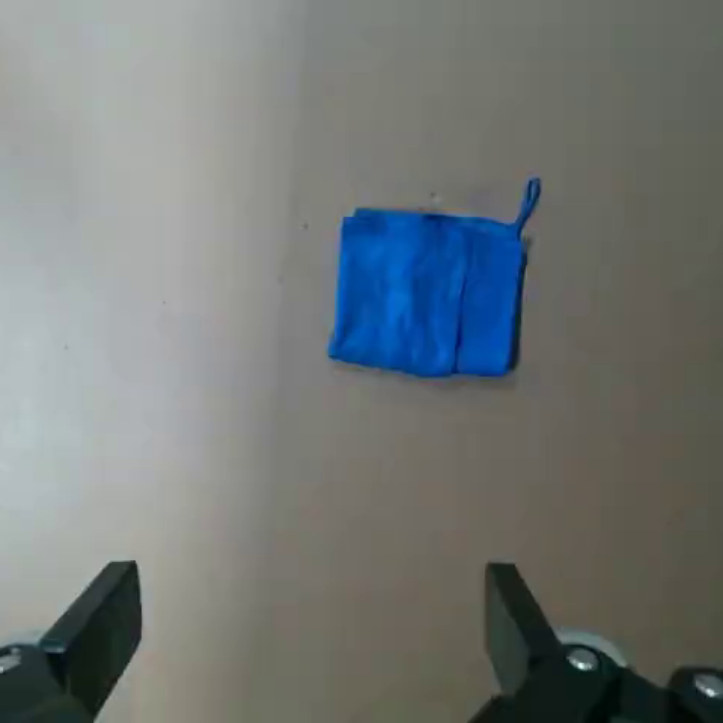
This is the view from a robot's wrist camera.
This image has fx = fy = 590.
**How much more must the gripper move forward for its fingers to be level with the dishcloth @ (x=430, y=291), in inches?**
Approx. 16in.

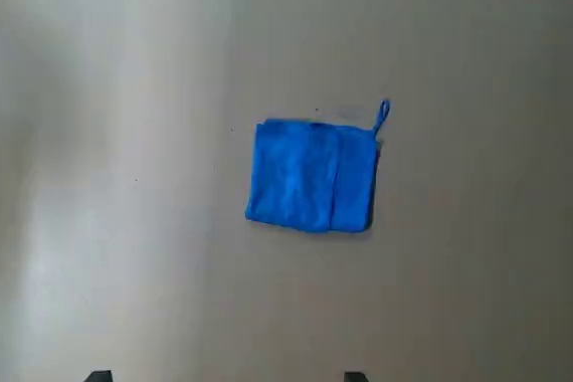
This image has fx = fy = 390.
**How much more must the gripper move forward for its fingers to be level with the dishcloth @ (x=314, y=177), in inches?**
Approx. 16in.

